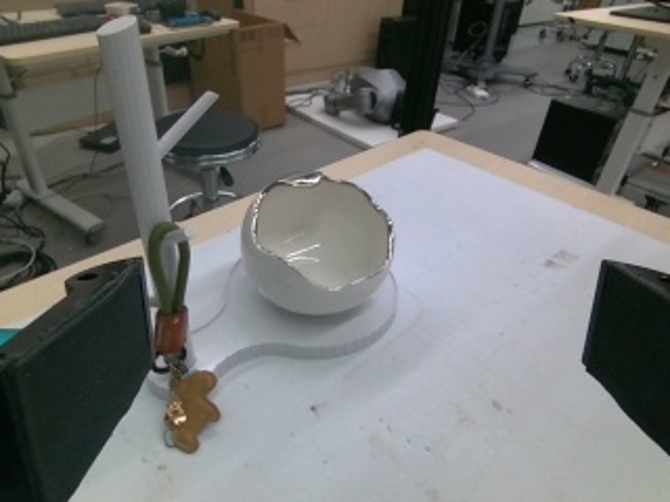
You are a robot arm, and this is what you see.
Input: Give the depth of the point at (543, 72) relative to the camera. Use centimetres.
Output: approximately 394.3 cm
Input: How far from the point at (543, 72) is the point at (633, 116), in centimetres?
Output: approximately 236.2 cm
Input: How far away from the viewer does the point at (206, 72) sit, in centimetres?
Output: approximately 235.7 cm
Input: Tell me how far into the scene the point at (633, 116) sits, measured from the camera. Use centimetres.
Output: approximately 187.9 cm
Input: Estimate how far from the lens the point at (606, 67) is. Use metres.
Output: approximately 3.630 m
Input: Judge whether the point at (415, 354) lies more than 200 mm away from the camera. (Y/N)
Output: Y
